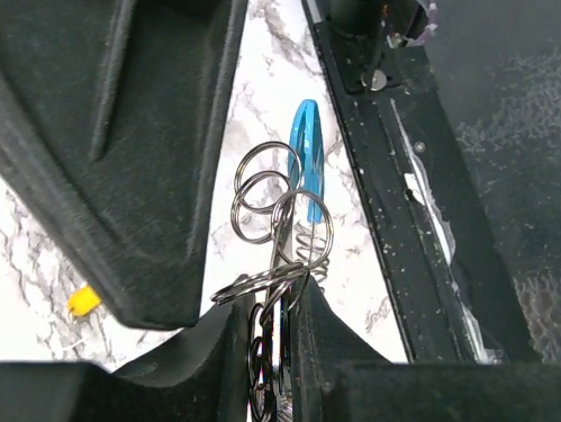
proximity winner the point at 517,118 vs the point at 110,53: The point at 110,53
the point at 193,18 depth (from camera): 10.7 centimetres
camera proximity the point at 546,27 vs the point at 116,125: The point at 116,125
Euclidean the point at 517,118–the point at 116,125: 54.3 centimetres
the point at 419,59-the point at 182,340 closer to camera: The point at 182,340
real distance the point at 110,53 to the point at 419,59: 51.7 centimetres
the point at 546,27 to the point at 193,18 dist: 62.8 centimetres
